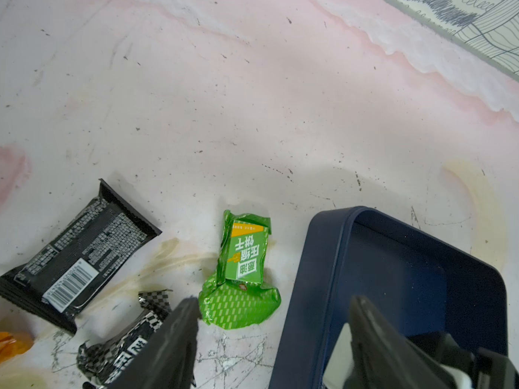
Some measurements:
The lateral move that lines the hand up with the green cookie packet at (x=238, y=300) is 2.6 cm left.
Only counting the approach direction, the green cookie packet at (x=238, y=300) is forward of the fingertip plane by 5.9 cm.
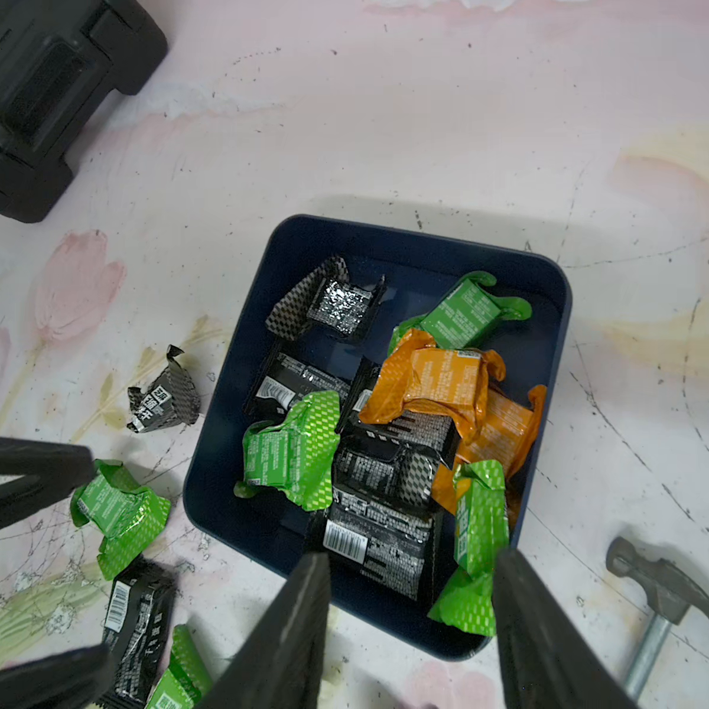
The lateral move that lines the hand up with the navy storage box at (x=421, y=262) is 0.8 cm right.
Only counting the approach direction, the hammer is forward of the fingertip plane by 6.2 cm.
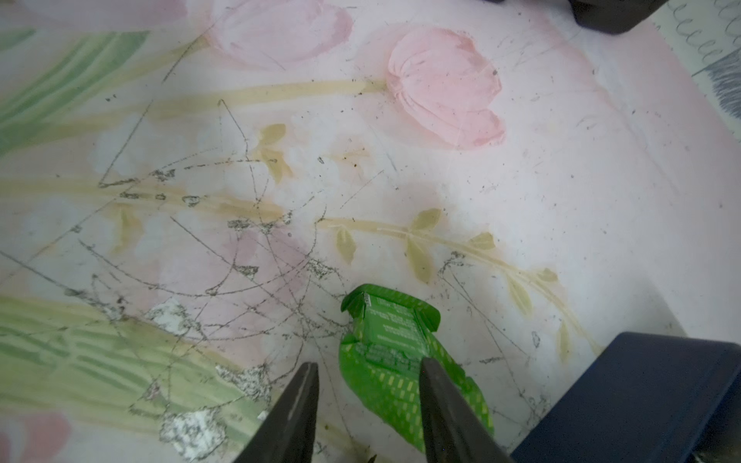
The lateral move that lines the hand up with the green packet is 0.9 cm right.
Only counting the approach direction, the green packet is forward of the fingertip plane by 1.8 cm.
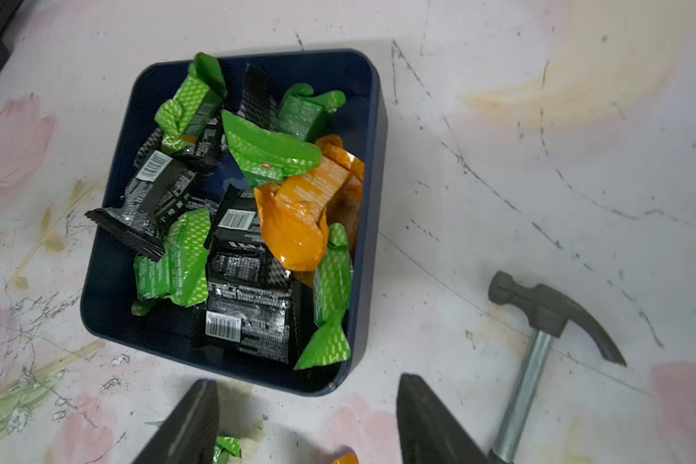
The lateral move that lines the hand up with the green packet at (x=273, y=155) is 2.0 cm left.
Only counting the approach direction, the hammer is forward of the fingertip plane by 8.0 cm.
